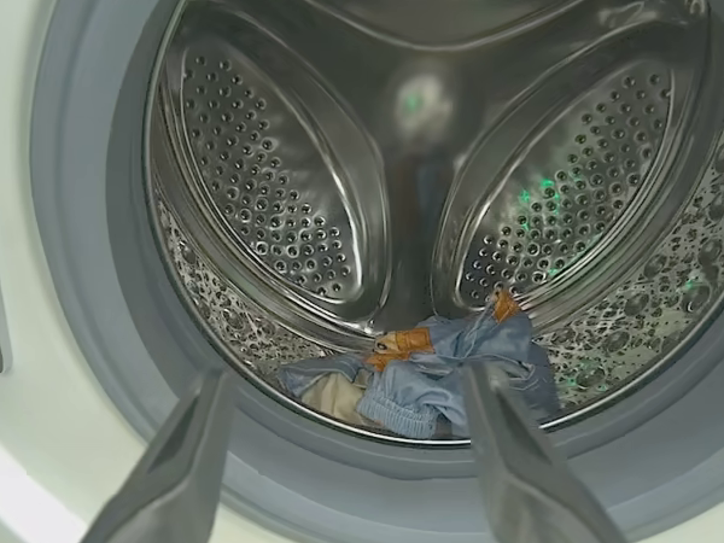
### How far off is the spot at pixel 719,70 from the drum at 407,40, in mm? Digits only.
250

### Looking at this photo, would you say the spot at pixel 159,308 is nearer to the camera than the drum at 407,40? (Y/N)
Y

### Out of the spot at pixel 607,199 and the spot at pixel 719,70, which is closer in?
spot at pixel 719,70

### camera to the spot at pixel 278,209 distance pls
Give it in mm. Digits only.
581

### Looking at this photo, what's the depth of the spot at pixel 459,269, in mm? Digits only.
596

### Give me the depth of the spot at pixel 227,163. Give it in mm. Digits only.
555

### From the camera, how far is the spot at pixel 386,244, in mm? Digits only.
581

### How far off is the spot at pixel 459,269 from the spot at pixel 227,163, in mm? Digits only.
245

